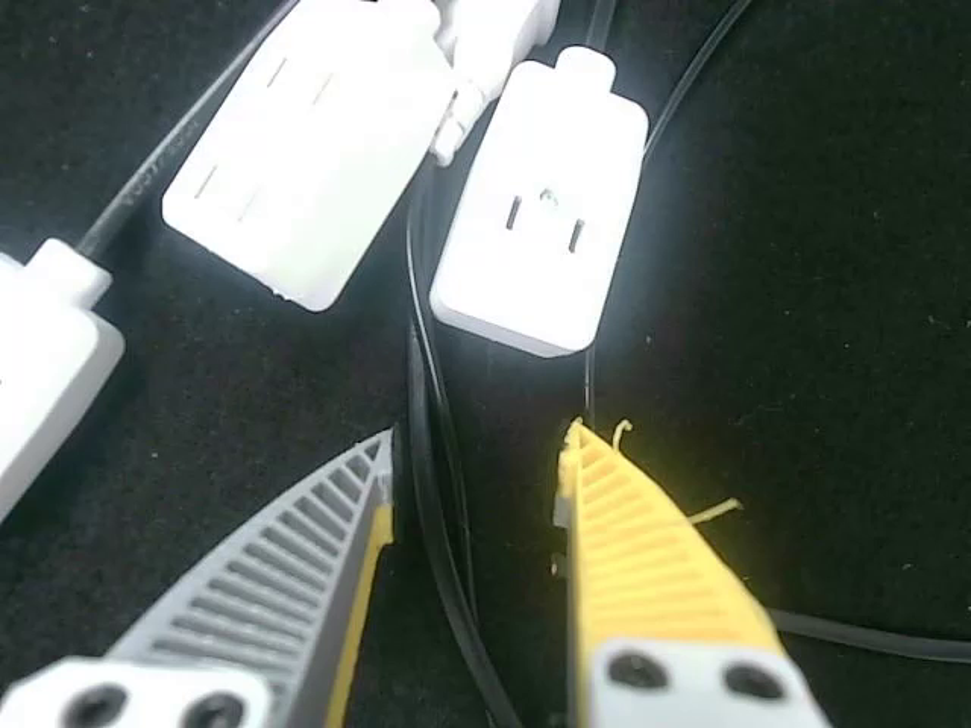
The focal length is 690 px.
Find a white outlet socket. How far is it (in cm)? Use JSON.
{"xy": [530, 196], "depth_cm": 12.6}
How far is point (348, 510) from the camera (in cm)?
11.0
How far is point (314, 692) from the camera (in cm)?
8.4
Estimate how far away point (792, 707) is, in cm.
7.2
